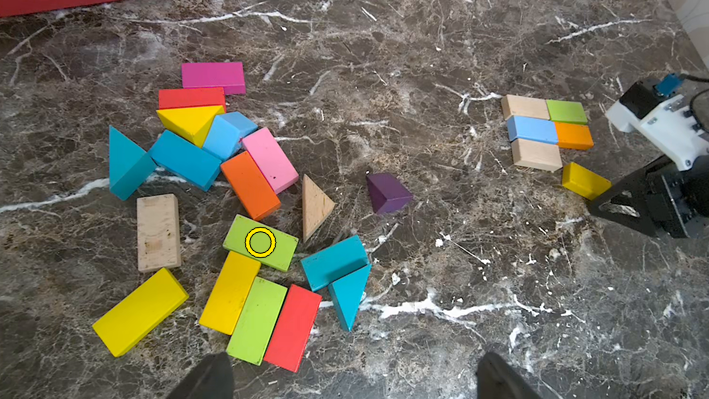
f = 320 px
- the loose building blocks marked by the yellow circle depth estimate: 288 millimeters.
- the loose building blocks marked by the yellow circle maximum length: 60 millimeters.
